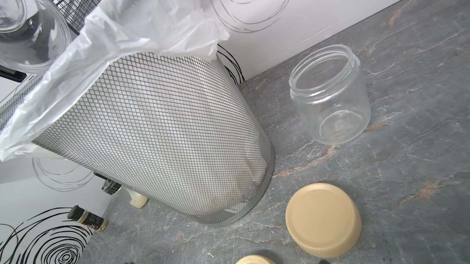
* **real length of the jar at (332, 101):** 12 centimetres
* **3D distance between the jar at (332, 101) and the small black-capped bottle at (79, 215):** 72 centimetres
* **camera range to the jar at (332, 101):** 23 centimetres
